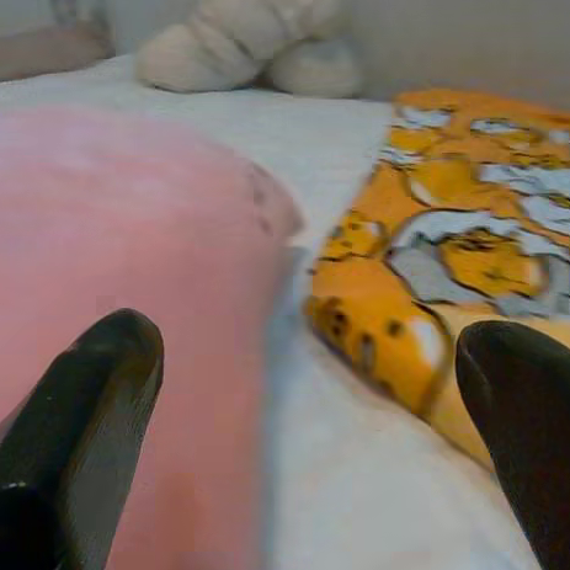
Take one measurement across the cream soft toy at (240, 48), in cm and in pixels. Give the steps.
Physical size ≈ 43.2 cm
Edge pixels: (140, 48), (351, 48)
Size in pixels = 351 − 140 = 211 px
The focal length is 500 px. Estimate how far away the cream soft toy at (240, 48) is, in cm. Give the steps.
Depth = focal length × physical size ÷ size in pixels = 500 × 43.2 ÷ 211 = 102.4 cm
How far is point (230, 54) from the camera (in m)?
0.98
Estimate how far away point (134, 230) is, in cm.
21.8
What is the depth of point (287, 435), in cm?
27.7
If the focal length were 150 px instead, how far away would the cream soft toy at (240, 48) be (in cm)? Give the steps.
Depth = focal length × physical size ÷ size in pixels = 150 × 43.2 ÷ 211 = 30.7 cm
